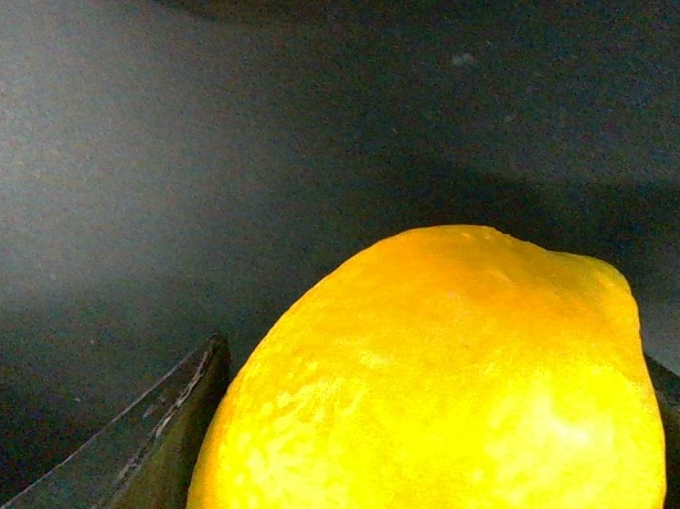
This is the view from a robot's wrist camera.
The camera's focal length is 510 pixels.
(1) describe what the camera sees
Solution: A bright yellow, lemon-like fruit sits close to the camera between dark gripper fingers, over a dark surface.
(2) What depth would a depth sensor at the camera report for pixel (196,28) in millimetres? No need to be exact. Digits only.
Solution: 127
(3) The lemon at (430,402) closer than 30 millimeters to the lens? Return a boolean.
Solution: false
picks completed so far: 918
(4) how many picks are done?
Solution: 918 picks have been completed so far.
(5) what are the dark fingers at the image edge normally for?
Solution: gripping and holding objects
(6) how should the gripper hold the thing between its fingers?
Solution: Use a gentle, steady grip so the rounded surface doesn't get squashed or slip out.
